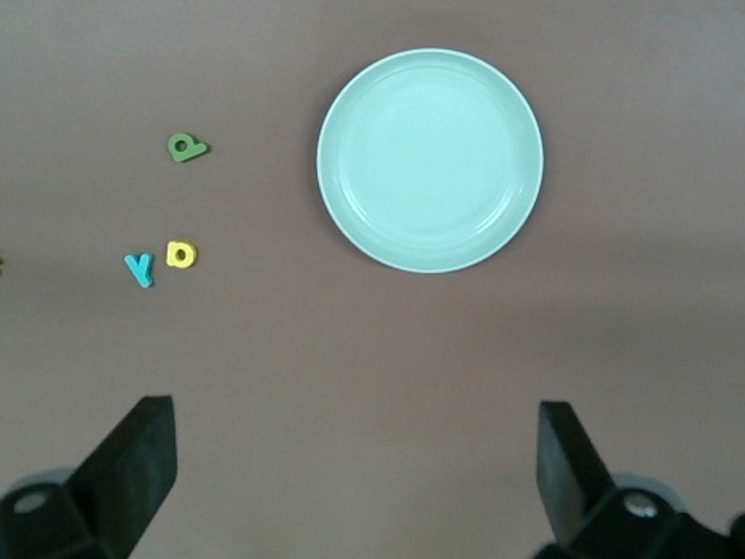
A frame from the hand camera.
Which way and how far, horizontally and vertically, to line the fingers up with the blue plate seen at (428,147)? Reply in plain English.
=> The gripper is lined up with the blue plate seen at (428,147) once it moves 38 millimetres right and 51 millimetres up.
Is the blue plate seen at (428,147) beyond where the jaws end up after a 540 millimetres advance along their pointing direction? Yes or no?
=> No.
